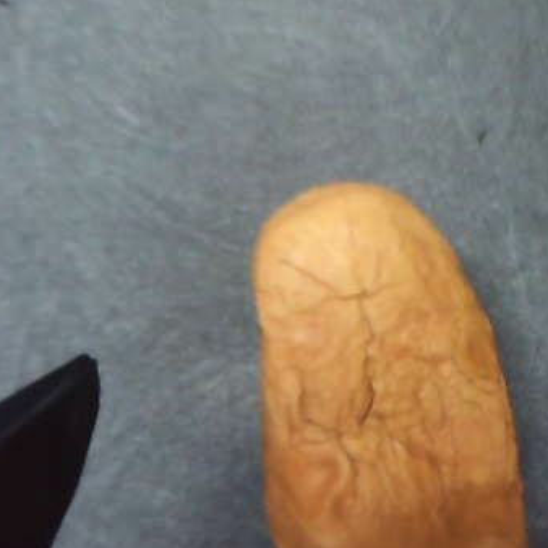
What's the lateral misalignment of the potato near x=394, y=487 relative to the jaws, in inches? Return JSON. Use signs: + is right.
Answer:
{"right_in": 0.4}
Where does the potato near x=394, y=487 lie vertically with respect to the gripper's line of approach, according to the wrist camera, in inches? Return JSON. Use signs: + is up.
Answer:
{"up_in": -1.0}
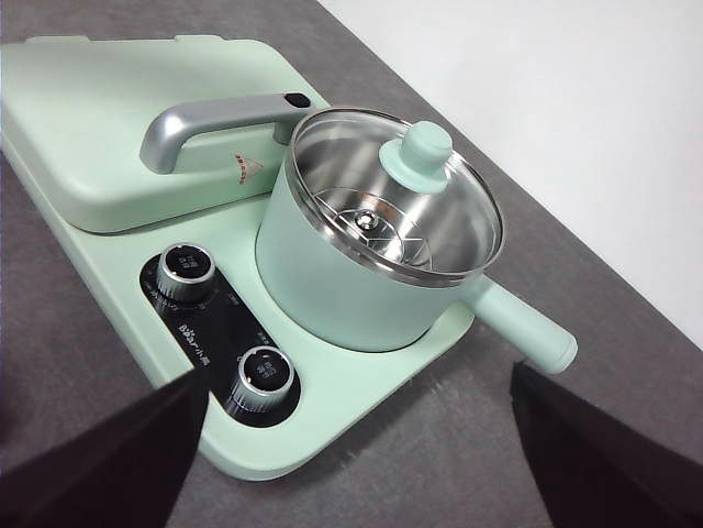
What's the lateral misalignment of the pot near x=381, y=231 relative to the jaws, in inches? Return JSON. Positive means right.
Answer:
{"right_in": 0.6}
